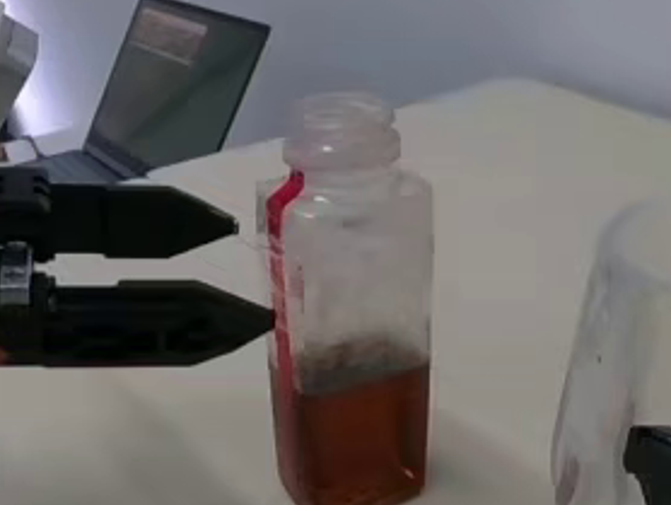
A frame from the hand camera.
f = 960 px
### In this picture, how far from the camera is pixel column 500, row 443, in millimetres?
It's roughly 424 mm from the lens.

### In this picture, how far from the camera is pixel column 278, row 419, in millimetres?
It's roughly 377 mm from the lens.

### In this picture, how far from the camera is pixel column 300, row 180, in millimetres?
It's roughly 335 mm from the lens.

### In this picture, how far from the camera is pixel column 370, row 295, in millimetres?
It's roughly 349 mm from the lens.

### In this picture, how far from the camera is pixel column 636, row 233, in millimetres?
It's roughly 205 mm from the lens.

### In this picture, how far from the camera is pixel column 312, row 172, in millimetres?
It's roughly 332 mm from the lens.

